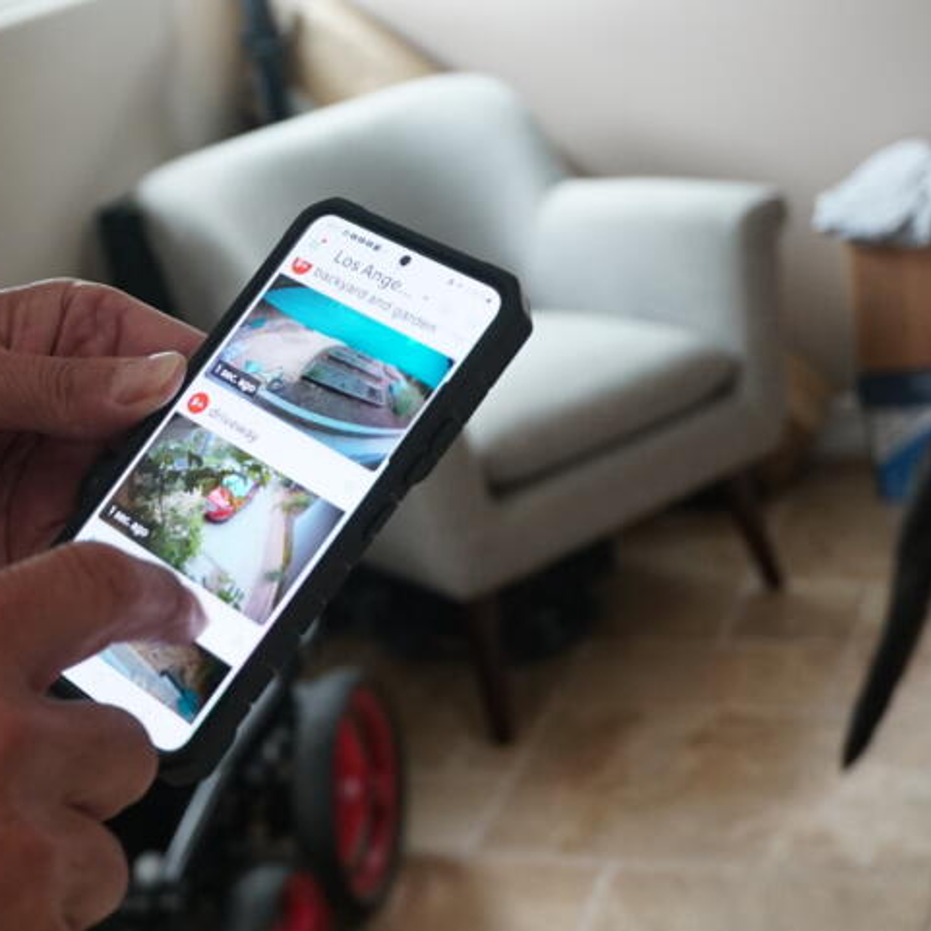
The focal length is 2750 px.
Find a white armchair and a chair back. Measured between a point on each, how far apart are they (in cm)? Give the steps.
White armchair: at (589, 360), depth ≈ 422.8 cm
Chair back: at (360, 159), depth ≈ 423.1 cm
Difference in the image plane ≈ 46.8 cm
Depth difference = 423.1 - 422.8 = 0.3 cm
Straight-line distance = √(difference in the image plane² + depth difference²) = √(46.8² + 0.3²) = 46.8 cm
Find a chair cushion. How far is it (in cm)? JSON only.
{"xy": [591, 391], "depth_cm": 416.5}
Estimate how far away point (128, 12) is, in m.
4.802
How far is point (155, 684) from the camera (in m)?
2.152
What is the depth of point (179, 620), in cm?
200.5
